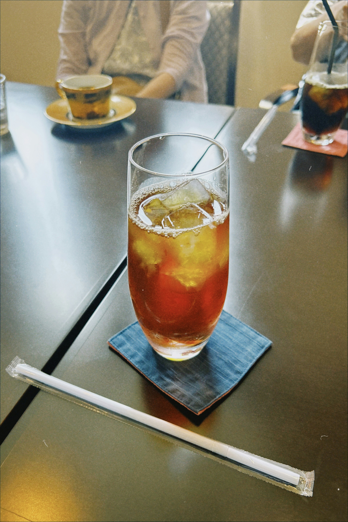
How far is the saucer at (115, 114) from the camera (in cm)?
96.8
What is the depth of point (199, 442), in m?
0.347
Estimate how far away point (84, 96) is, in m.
0.916
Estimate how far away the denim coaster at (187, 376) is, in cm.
42.0
